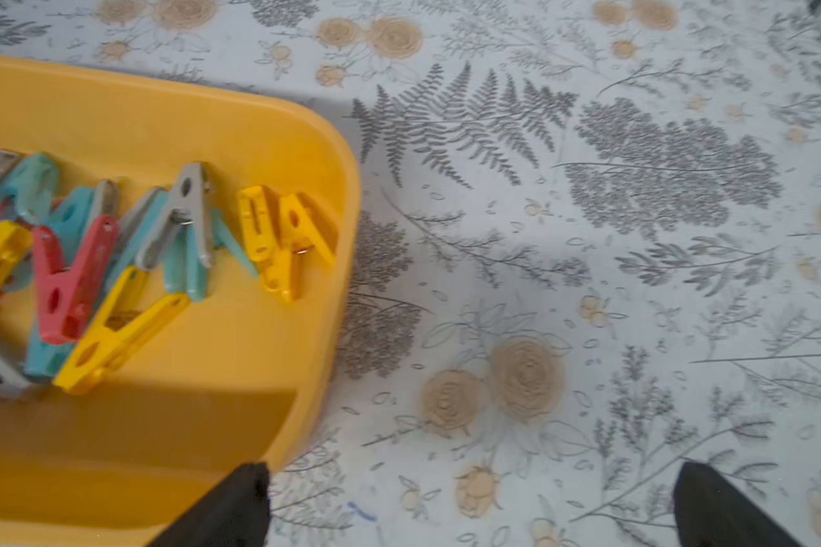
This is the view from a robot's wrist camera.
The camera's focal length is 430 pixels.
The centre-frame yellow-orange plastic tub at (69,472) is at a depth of 18 cm.
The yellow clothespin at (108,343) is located 20 cm from the end effector's fingertips.
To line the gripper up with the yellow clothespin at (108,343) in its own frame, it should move 17 cm left and 4 cm down.
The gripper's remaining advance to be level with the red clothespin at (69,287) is 11 cm.
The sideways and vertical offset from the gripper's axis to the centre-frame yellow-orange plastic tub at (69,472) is 17 cm left and 8 cm down.
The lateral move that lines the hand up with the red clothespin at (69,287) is 19 cm left.
